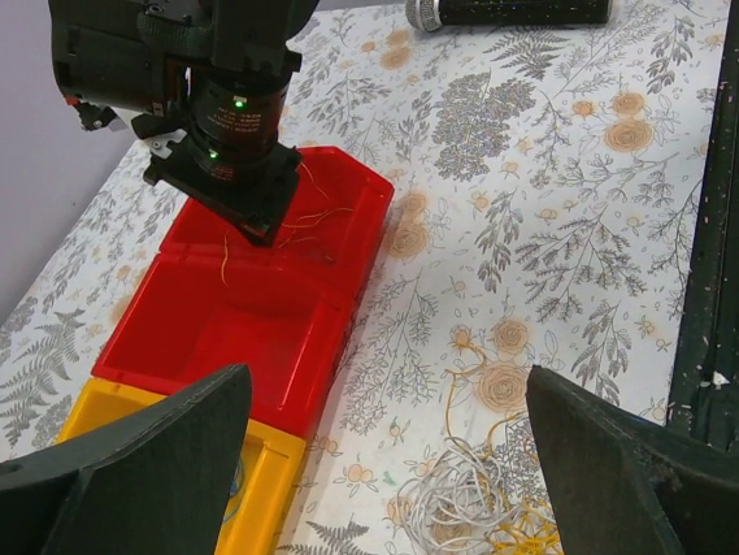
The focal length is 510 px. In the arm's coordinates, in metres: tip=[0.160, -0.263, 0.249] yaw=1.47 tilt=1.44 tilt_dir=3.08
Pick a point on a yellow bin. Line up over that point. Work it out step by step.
Yellow bin: at (272, 454)
Where the gripper would land: (493, 519)
Offset right in the picture ≈ -0.147 m
Offset up in the picture ≈ 0.044 m
Picture right, in the arm's axes = (cos(yaw), sin(yaw)) = (cos(1.47), sin(1.47)) = (0.101, 0.995)
Picture up, in the arm's axes = (-sin(yaw), cos(yaw)) = (-0.995, 0.101)
Move = offset right × picture right + offset up × picture up = -0.147 × (0.101, 0.995) + 0.044 × (-0.995, 0.101) = (-0.059, -0.142) m
New position = tip + move = (0.160, -0.263) + (-0.059, -0.142) = (0.101, -0.405) m
Distance to move = √((-0.059)² + (-0.142)²) = 0.154 m
Lined up already (within 0.02 m)? 0.154 ≥ 0.02, so no
